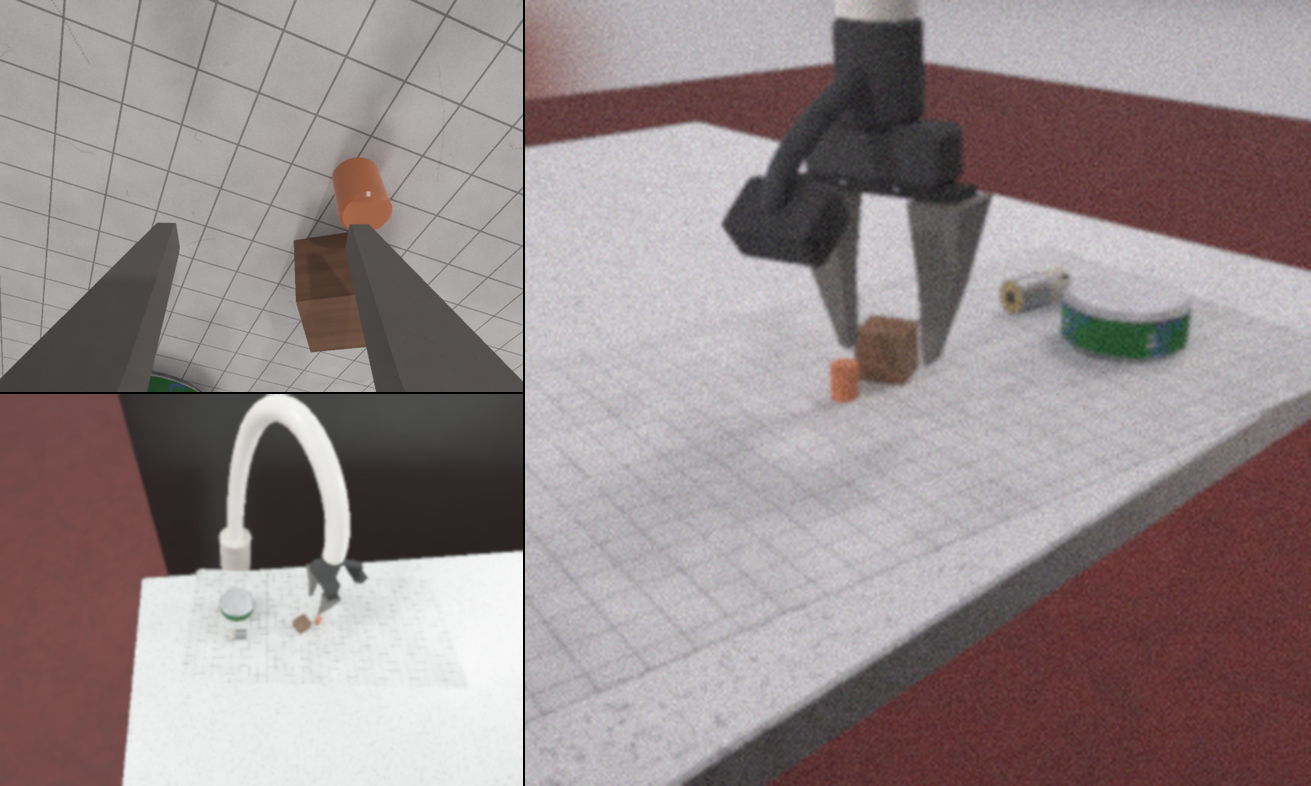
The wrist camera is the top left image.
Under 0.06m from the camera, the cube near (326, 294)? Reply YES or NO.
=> NO
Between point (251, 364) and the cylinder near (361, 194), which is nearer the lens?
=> cylinder near (361, 194)
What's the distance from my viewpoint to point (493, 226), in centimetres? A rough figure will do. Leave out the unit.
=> 15
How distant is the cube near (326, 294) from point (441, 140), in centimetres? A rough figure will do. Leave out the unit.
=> 7
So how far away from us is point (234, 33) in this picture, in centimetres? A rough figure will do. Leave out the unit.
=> 12
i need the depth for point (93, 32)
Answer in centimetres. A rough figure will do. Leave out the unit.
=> 12
